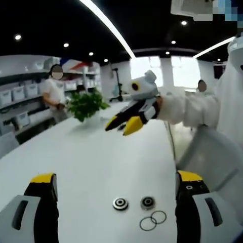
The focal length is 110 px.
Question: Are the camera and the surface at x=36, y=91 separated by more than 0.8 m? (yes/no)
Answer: Yes

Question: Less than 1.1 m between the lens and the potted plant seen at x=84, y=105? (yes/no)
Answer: Yes

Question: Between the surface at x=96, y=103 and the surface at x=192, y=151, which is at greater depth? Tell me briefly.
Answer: The surface at x=96, y=103.

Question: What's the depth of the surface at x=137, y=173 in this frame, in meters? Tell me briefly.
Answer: Around 0.367 m.

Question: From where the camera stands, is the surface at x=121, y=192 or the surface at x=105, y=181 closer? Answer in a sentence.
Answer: That's the surface at x=121, y=192.

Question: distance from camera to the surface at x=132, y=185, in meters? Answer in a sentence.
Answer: The camera is 0.317 m from the surface at x=132, y=185.

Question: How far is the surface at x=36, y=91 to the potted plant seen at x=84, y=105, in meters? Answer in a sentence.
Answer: I'd say 1.694 m.

